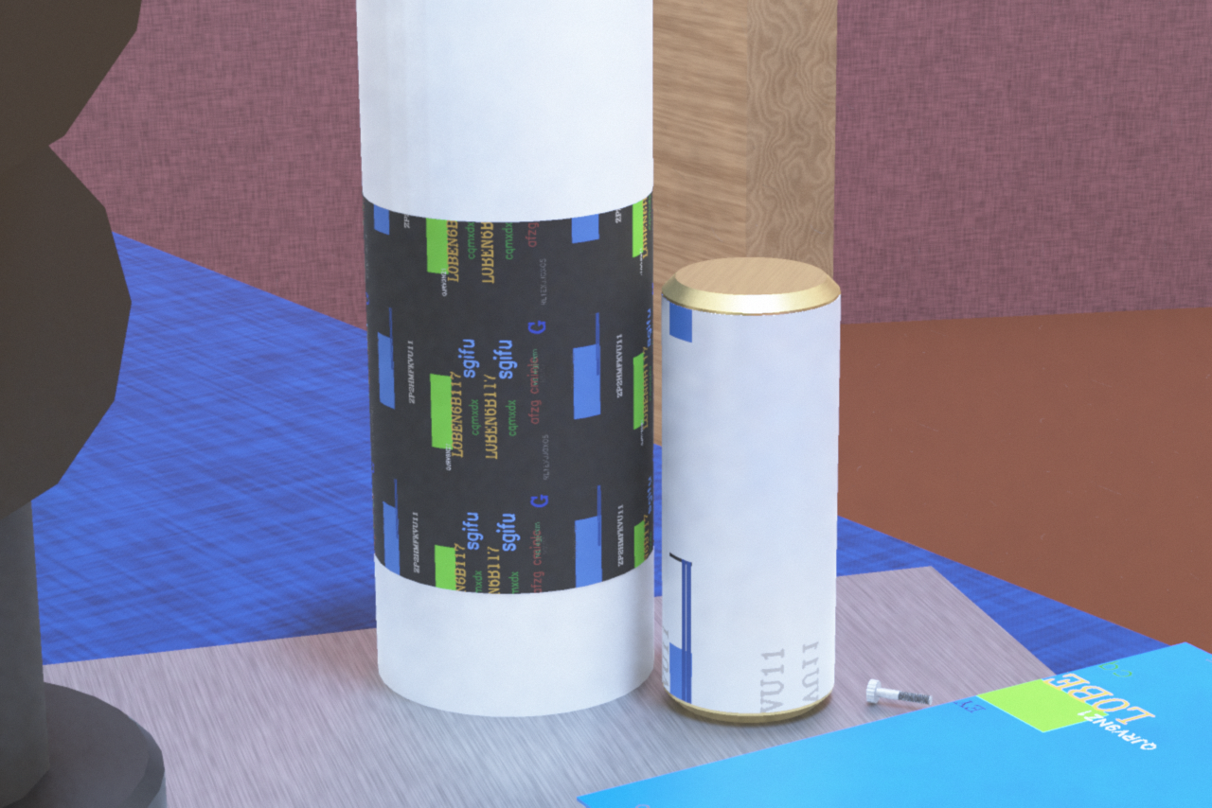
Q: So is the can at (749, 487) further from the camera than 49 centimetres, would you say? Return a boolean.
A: True
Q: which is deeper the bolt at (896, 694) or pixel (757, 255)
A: Pixel (757, 255).
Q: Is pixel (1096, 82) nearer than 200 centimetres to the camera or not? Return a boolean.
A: False
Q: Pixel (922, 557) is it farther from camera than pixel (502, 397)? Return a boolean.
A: True
